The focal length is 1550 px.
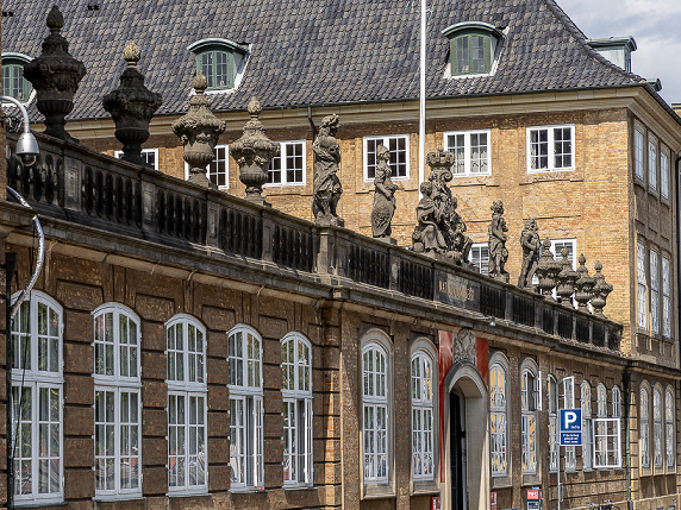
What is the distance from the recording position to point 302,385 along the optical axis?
2210cm

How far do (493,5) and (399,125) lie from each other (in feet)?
15.8

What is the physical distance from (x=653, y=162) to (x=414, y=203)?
7924 millimetres

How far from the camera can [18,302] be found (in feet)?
47.8

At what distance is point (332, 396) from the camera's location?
22.7 m

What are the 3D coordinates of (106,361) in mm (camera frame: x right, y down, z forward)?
(-2549, 1168, 16901)

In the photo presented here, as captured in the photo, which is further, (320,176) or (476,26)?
(476,26)

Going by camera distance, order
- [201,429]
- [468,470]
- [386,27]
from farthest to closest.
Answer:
1. [386,27]
2. [468,470]
3. [201,429]

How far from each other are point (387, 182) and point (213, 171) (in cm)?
1814

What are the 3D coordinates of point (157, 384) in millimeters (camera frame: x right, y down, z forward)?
(-2111, 1499, 17913)

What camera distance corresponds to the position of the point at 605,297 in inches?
1654

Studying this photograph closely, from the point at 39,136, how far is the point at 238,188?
28.5m

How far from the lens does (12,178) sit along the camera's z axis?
15.0m

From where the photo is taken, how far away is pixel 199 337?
19143 mm

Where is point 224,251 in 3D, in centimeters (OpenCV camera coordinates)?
(-147, -5, 1961)

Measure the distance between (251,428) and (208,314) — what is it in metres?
2.13

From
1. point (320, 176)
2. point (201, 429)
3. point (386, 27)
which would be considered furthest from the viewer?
point (386, 27)

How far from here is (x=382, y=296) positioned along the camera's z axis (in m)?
24.0

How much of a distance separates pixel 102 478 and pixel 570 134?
91.6ft

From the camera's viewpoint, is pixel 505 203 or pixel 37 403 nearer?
pixel 37 403

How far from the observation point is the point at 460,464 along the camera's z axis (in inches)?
1181

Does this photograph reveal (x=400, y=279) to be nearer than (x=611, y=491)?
Yes

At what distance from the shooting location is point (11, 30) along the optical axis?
46163mm
